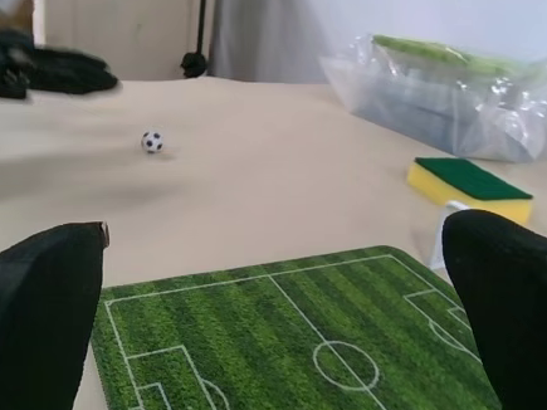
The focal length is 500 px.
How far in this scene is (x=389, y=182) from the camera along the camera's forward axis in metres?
0.533

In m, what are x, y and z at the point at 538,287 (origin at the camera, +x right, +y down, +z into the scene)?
(0.038, 0.012, 0.071)

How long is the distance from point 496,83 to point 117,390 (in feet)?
1.930

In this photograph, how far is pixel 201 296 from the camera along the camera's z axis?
0.297 m

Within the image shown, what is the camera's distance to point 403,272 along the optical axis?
1.169 ft

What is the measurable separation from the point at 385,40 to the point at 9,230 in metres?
0.622

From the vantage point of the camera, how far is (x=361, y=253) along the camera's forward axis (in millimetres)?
374

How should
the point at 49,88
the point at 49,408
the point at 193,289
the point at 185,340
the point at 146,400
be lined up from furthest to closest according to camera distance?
the point at 49,88
the point at 193,289
the point at 185,340
the point at 146,400
the point at 49,408

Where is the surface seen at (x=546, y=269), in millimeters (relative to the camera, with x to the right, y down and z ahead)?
(39, 9, 72)

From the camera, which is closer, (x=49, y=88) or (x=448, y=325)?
(x=448, y=325)

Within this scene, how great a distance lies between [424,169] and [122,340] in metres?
0.371

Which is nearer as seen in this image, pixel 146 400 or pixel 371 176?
pixel 146 400

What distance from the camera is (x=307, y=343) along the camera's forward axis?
0.891 ft

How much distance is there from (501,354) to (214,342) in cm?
19.9

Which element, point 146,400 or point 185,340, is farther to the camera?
point 185,340

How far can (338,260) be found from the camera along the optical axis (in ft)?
1.180

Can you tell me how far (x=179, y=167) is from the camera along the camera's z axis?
0.488m

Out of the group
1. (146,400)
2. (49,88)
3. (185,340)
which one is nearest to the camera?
(146,400)

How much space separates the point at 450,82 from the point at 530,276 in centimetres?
66.5

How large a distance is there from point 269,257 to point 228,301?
6.4 centimetres

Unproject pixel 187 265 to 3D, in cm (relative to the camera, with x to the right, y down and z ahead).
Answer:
(-5.7, 4.1, 32.8)

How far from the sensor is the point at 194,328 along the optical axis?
26.9 centimetres

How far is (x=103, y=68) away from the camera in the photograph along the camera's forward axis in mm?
450
